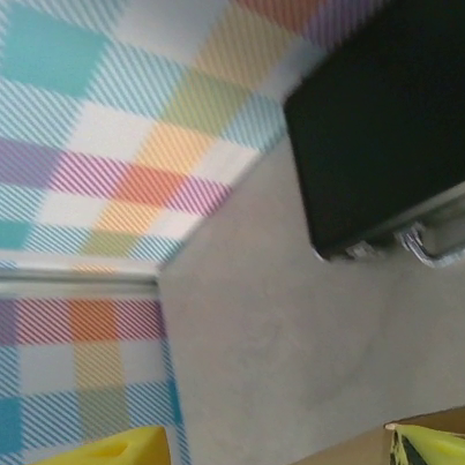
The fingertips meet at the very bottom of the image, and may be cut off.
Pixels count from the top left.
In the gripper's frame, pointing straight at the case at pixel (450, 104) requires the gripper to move up.
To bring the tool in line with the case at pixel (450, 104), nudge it right.
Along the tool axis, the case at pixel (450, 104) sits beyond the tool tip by 31.8 cm.
